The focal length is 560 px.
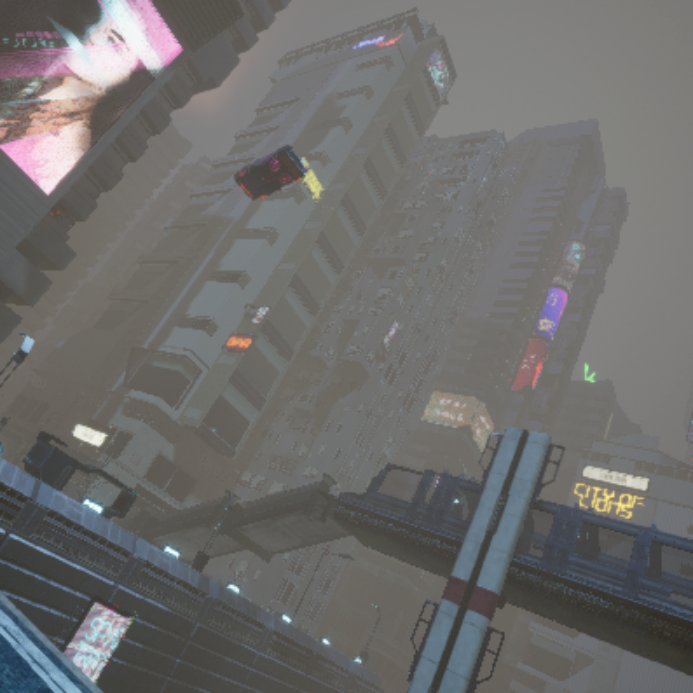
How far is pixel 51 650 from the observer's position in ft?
25.8

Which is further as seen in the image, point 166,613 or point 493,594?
point 166,613

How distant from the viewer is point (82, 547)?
2326 cm

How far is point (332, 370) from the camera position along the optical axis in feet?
230

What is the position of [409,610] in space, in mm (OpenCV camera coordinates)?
(8650, 37513, 79221)

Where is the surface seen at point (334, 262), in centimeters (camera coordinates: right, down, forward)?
(-155, -904, 6127)

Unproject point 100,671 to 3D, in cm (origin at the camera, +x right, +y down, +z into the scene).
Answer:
(-1094, 1441, 2353)

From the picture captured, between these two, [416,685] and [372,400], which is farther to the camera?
[372,400]

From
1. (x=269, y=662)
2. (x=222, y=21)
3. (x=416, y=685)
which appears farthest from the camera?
(x=222, y=21)

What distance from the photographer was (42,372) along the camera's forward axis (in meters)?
59.9

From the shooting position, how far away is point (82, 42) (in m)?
47.4

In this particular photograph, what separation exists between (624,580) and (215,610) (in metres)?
20.4

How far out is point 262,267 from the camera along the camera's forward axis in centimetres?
5662

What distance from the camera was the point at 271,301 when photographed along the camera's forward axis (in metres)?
54.6

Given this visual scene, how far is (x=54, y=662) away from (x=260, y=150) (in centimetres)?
7003

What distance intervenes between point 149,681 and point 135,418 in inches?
1121

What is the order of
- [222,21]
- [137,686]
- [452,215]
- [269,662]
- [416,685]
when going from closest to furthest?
[416,685] → [137,686] → [269,662] → [222,21] → [452,215]

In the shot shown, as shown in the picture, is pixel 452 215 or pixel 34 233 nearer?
pixel 34 233

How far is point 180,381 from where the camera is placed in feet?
165

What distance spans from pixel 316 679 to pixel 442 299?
172 feet

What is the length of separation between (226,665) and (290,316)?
111 ft

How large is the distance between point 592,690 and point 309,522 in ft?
210

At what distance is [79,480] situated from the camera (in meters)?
45.7
